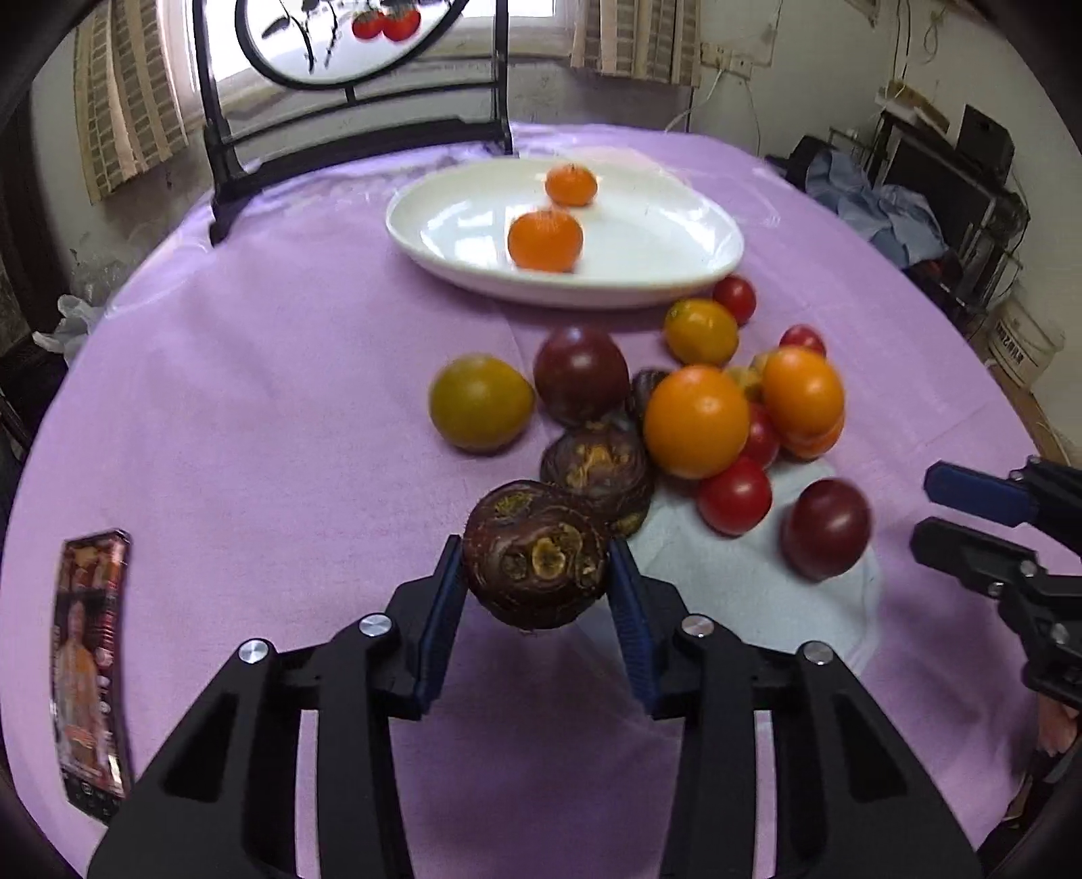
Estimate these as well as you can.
Operator: gripper aperture needed for the dark brown wrinkled fruit at pixel (x=535, y=554)? Reply in plain English.
Robot: 39 millimeters, roughly.
Operator: Is the white plate at pixel (x=659, y=242) or the dark brown wrinkled fruit at pixel (x=535, y=554) the nearer one? Reply in plain English.
Robot: The dark brown wrinkled fruit, it seems.
Operator: What's the z-distance of the purple cloth at pixel (x=242, y=416) from the camera? Reply in plain English.
Robot: About 177 millimeters from the camera.
